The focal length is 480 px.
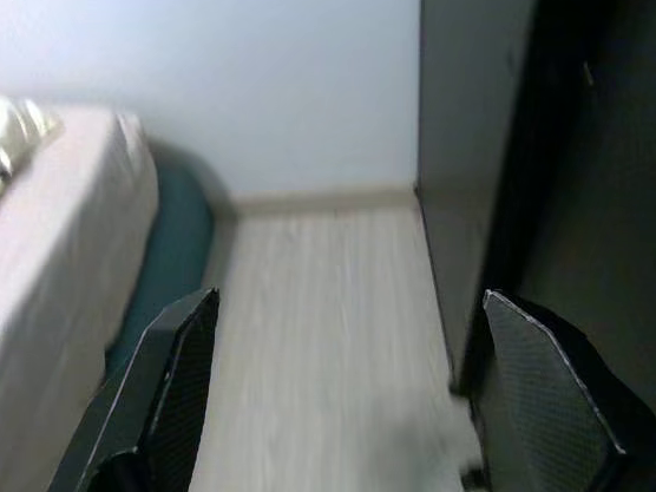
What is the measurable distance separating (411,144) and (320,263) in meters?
0.306

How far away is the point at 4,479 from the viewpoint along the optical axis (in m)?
0.532

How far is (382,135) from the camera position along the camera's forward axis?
94.1 centimetres

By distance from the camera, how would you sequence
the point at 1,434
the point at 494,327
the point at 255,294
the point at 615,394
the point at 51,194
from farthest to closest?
1. the point at 255,294
2. the point at 51,194
3. the point at 1,434
4. the point at 494,327
5. the point at 615,394

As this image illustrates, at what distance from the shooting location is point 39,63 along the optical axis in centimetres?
84.2

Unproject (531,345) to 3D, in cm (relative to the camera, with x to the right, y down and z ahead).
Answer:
(3.8, 1.8, 9.2)

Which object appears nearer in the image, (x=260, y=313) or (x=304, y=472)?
(x=304, y=472)

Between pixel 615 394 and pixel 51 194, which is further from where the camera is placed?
pixel 51 194

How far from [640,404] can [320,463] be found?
0.760m

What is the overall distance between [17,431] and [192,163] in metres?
0.606

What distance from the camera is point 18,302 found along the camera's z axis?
57.3cm

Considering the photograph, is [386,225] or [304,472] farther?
[386,225]

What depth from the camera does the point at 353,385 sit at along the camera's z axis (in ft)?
2.760

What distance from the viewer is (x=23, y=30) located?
0.796 m

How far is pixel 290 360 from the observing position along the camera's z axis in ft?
2.924

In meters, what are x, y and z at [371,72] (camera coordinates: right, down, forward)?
(0.074, -0.302, 0.846)

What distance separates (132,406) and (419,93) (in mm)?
868

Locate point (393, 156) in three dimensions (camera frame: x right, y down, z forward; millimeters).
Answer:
(131, -181, 983)

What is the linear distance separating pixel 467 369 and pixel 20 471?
549 millimetres

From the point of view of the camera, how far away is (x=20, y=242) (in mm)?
618

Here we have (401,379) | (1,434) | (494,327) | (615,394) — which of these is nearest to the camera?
(615,394)

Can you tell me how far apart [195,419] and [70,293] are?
0.653 meters

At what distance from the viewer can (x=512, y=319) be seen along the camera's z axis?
0.100 m
